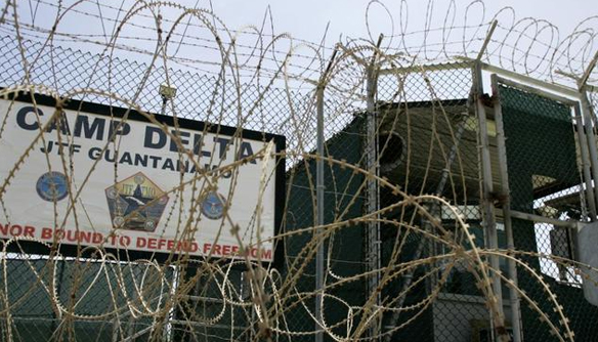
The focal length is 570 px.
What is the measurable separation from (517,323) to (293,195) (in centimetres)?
316

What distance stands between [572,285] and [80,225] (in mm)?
4857

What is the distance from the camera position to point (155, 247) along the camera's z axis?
17.1 feet

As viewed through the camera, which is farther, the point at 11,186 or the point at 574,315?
the point at 574,315

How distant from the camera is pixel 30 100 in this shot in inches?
206

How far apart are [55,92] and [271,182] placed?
13.3 feet

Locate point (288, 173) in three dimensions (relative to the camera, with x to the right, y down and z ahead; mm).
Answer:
(-139, 33, 7265)

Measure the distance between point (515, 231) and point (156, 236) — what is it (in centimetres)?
343

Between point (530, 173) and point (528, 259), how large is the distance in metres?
0.92

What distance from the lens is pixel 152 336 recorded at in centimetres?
253

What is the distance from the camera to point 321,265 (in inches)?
177

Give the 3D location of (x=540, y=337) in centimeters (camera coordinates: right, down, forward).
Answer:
(254, 175, 600)

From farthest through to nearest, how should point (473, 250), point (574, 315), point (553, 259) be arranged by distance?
1. point (574, 315)
2. point (553, 259)
3. point (473, 250)

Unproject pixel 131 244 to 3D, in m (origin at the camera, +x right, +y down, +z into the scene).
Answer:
(-1.54, 0.67, 5.17)

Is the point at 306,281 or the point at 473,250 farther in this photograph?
the point at 306,281

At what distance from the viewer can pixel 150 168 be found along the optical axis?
18.0 feet

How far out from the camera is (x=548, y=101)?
6196 millimetres

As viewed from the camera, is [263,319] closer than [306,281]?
Yes

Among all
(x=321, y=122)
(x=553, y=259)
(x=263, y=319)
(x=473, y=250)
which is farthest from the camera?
(x=321, y=122)

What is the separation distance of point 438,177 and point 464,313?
7.43 ft

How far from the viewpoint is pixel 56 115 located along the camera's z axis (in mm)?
1734

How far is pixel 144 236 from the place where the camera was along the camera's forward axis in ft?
17.2

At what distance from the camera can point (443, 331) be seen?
6917mm
